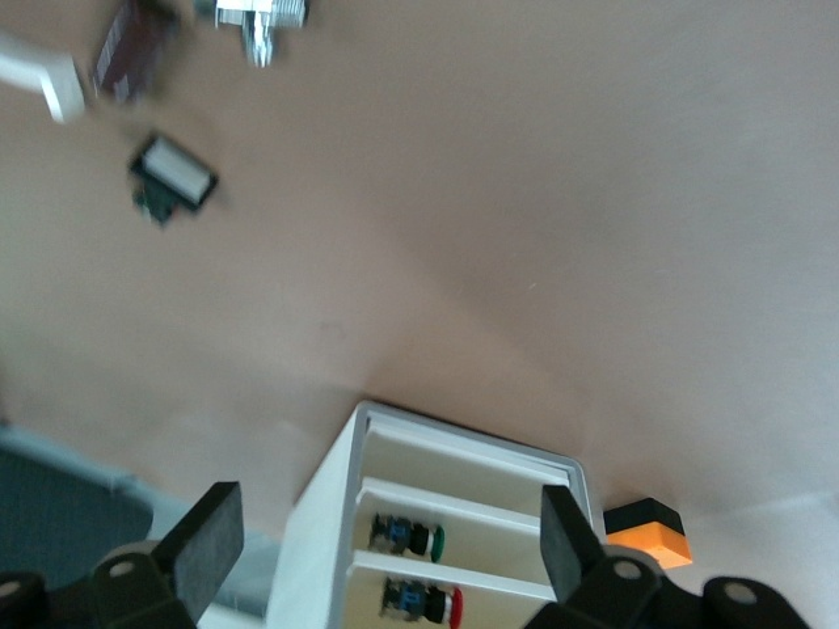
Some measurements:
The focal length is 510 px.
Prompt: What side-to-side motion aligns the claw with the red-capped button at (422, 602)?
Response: 9 millimetres right.

